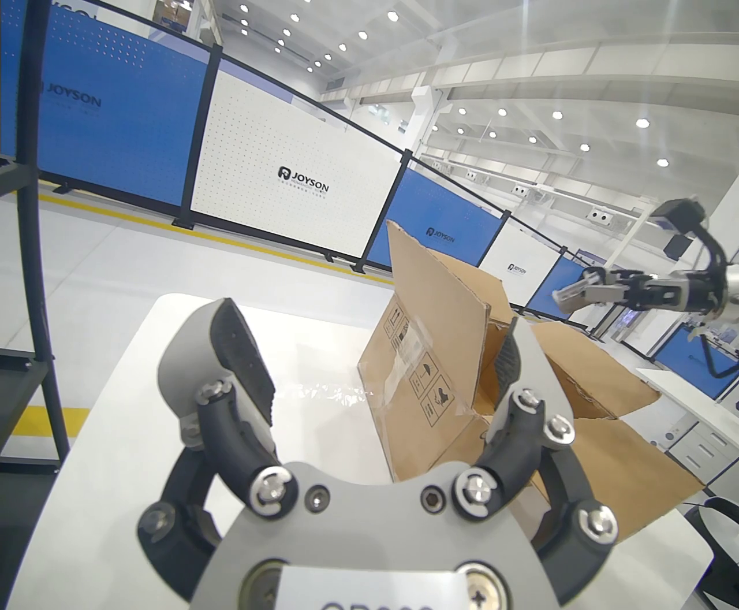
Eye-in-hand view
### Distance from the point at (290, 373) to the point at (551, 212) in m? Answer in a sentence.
The vector from the point at (551, 212) to the point at (290, 373) has a length of 8.15 m.

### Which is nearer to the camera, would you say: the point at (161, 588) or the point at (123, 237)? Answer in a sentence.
Comparing the point at (161, 588) with the point at (123, 237), the nearer to the camera is the point at (161, 588).

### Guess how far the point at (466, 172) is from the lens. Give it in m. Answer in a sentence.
The point at (466, 172) has a depth from the camera of 7.23 m.

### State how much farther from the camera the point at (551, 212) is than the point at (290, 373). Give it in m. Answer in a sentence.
With the point at (290, 373) set to zero depth, the point at (551, 212) sits at 6.37 m.

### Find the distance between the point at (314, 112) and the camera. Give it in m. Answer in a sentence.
The point at (314, 112) has a depth from the camera of 2.07 m.

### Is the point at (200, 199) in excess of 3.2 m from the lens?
No

